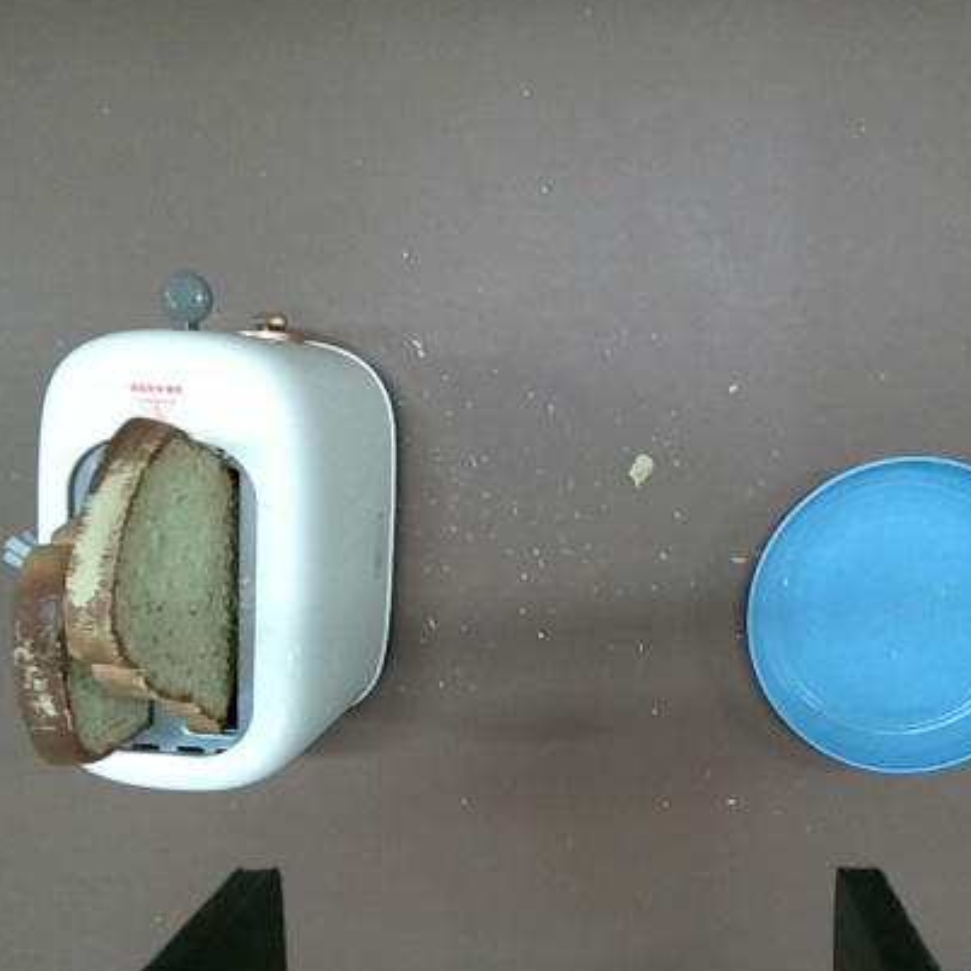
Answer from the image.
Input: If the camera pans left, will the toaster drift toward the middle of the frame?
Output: Yes.
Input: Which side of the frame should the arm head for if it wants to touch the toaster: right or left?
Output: Left.
